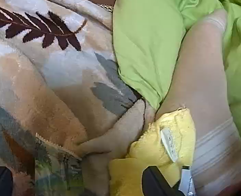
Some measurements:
The spot at pixel (209, 93) is how far from the camera? Use cm.
22.0 centimetres
How far is the pale striped sock at pixel (208, 101) away from the spot at pixel (155, 104)? Use cm.
6.0 centimetres
Checking: how far is the spot at pixel (210, 76) from my camera right now? Use cm.
22.4 centimetres
Measure the spot at pixel (128, 86) to the spot at pixel (210, 76), straight line. Use cm.
9.6 centimetres
Camera-wise, the spot at pixel (15, 162) or the spot at pixel (128, 86), which is closer?
the spot at pixel (15, 162)
